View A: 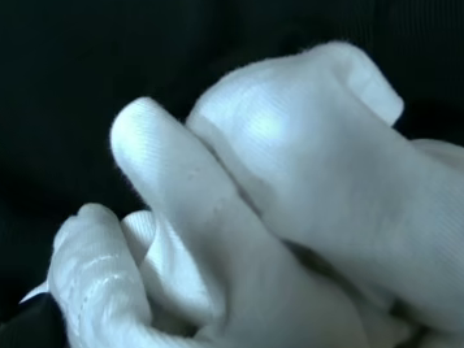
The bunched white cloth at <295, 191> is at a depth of 79 mm.
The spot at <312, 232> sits 79 mm from the camera.
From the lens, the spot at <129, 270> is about 90 mm away.
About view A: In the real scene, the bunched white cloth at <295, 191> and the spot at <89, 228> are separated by 50 mm, point to point.
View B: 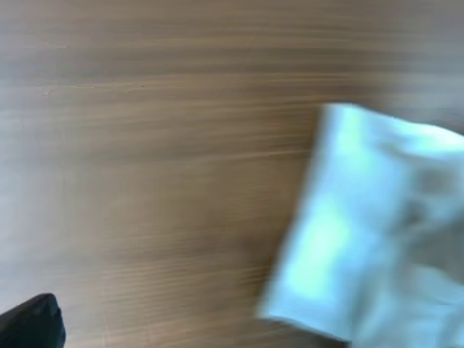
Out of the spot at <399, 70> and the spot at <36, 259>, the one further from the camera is the spot at <399, 70>.
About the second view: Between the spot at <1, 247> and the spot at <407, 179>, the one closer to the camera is the spot at <1, 247>.
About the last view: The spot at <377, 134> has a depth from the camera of 246 mm.
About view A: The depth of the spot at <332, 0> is 101 mm.
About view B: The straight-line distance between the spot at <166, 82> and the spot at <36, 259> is 107 mm.
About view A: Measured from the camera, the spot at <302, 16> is 103 mm away.
